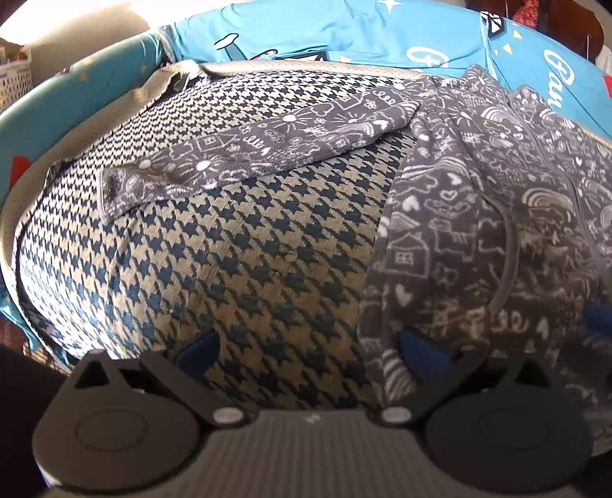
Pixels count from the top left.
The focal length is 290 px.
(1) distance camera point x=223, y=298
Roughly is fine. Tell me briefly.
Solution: I'd say 17 cm.
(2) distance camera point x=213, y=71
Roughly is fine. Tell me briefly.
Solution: I'd say 45 cm.
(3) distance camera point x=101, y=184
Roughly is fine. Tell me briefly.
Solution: I'd say 21 cm.
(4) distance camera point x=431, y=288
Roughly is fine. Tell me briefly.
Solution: I'd say 15 cm.
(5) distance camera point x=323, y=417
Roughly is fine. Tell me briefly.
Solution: I'd say 6 cm.
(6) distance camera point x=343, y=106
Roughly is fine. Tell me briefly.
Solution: I'd say 31 cm.
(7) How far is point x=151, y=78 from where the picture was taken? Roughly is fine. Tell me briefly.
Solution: 41 cm from the camera.
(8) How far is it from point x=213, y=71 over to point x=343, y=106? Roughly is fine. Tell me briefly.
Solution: Around 34 cm, point to point.
